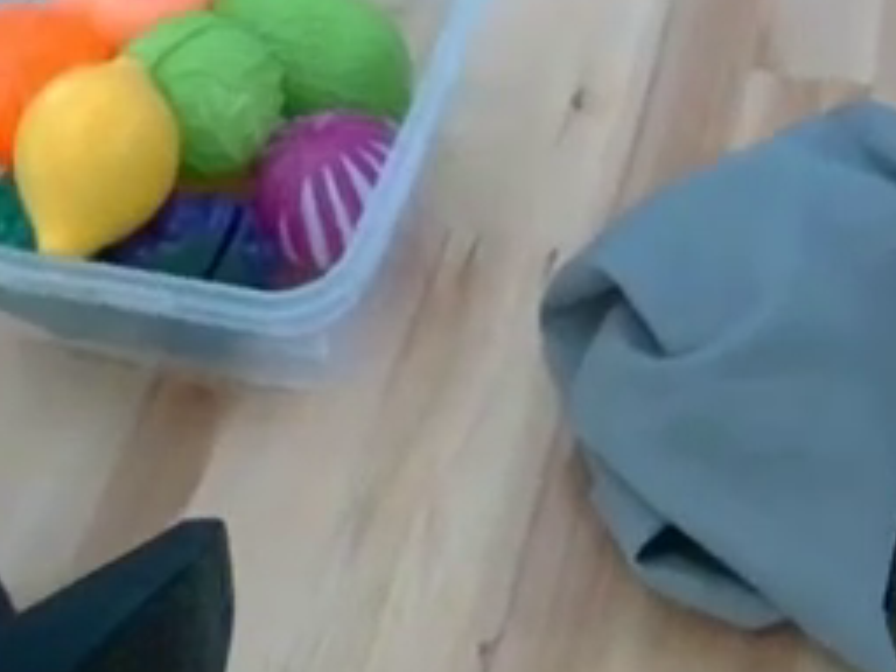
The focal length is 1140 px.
Q1. Which side of the photo is the yellow lemon not on, right or left?
[a] left [b] right
A1. [b] right

Q2. Is it false that the yellow lemon sits left of the photo's centre?
[a] yes [b] no
A2. [b] no

